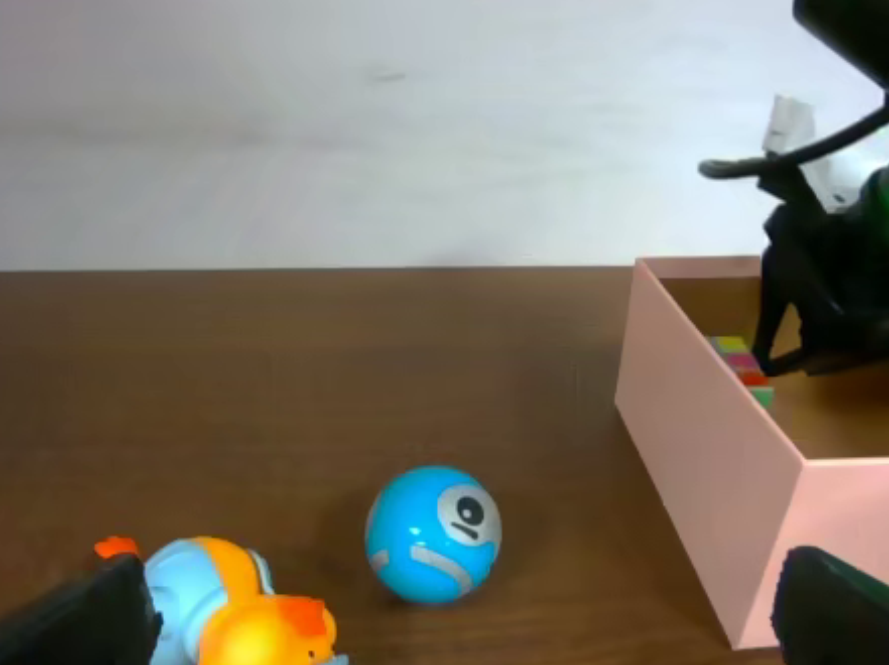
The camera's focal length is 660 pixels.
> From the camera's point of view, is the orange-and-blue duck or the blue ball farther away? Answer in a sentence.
The blue ball sits farther back.
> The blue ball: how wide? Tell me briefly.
Maybe 2.2in.
